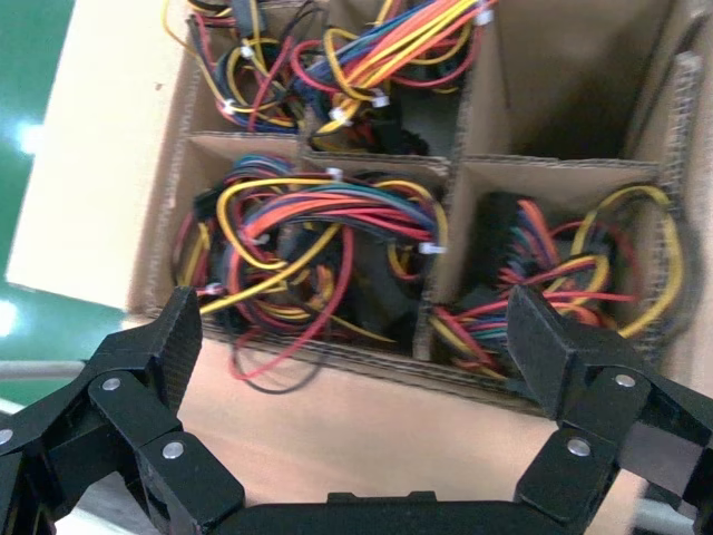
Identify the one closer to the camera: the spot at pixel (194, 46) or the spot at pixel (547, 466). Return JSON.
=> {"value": "spot at pixel (547, 466)"}
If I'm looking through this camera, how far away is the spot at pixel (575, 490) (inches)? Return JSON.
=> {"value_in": 3.0}
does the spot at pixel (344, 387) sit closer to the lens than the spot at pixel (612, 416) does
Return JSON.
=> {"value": false}
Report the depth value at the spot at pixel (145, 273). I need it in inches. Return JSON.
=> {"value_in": 10.4}
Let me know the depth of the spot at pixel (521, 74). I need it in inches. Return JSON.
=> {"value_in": 11.1}
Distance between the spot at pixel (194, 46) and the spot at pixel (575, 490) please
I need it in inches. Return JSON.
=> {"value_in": 10.8}
